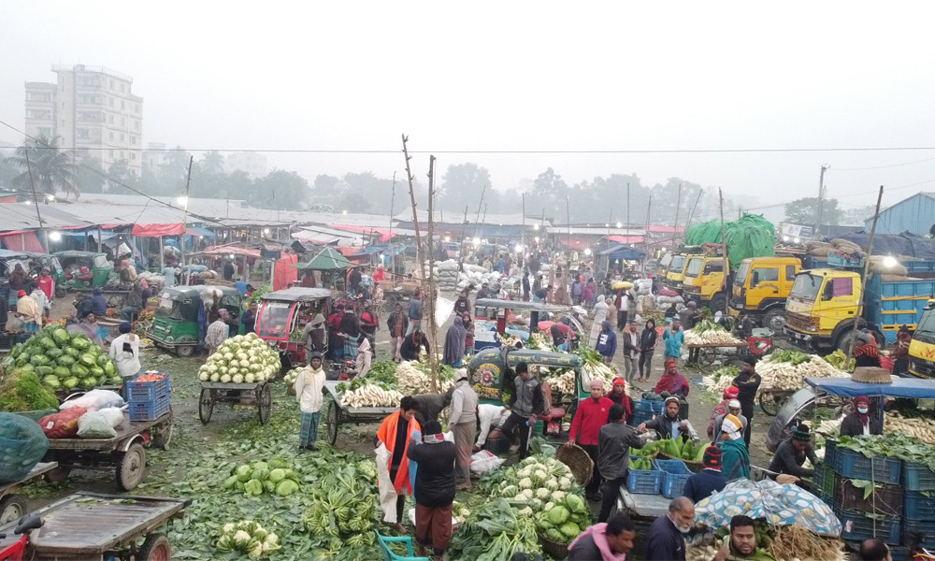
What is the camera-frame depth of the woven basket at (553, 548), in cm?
690.2
